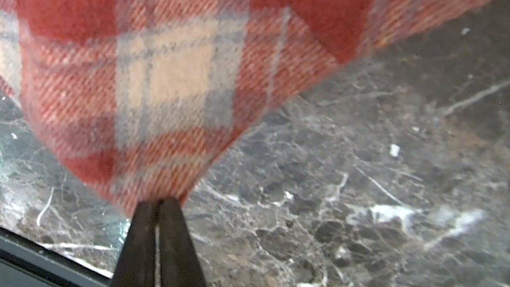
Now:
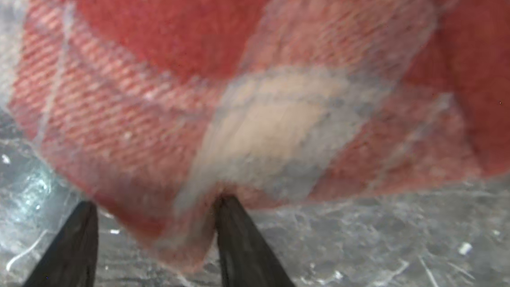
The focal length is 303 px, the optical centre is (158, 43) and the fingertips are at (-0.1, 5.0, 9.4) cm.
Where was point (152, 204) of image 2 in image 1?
[98, 136]
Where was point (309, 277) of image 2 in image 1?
[264, 200]
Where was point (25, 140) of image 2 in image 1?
[22, 119]
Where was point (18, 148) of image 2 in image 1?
[19, 126]
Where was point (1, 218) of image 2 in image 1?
[23, 182]
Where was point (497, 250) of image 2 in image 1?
[428, 147]
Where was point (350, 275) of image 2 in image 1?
[299, 193]
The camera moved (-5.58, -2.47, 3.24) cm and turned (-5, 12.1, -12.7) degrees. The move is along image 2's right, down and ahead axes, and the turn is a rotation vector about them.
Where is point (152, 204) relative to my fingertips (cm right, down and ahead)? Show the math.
Match in image 1: (98, 136)
Lens distortion: small
Without the rotation = (98, 136) rotated by (5, -12.1, 12.7) degrees = (12, 90)
Disparity in x = 12 − 152 = -140 px
Pixels from centre = 12 − 158 = -146 px
Depth = (focal length × move right − pixels from centre × move ahead) ÷ disparity = (303 × (-5.58) − (-146) × 3.24) ÷ (-140) = (-1690.74 − (-473.04)) ÷ (-140) = -1217.7 ÷ (-140) = 8.7 cm
Right of the camera ≈ -0.2 cm
Down from the camera ≈ 4.3 cm
From the fingertips = (right, down, depth) − fingertips = (-0.2, 4.3, 8.7) − (-0.1, 5.0, 9.4) = (-0.1, -0.7, -0.7) cm
If I closed now, would that point be between the fingertips? yes
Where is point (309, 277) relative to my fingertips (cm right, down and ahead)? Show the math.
Match in image 1: (264, 200)
Lens distortion: small
Without the rotation = (264, 200) rotated by (5, -12.1, 12.7) degrees = (163, 174)
Disparity in x = 163 − 309 = -146 px
Pixels from centre = 163 − 158 = 5 px
Depth = (focal length × move right − pixels from centre × move ahead) ÷ disparity = (303 × (-5.58) − 5 × 3.24) ÷ (-146) = (-1690.74 − 16.2) ÷ (-146) = -1706.94 ÷ (-146) = 11.7 cm
Right of the camera ≈ 5.9 cm
Down from the camera ≈ 8.5 cm
From the fingertips = (right, down, depth) − fingertips = (5.9, 8.5, 11.7) − (-0.1, 5.0, 9.4) = (6.0, 3.5, 2.3) cm
If I closed now, would that point be between the fingertips? no
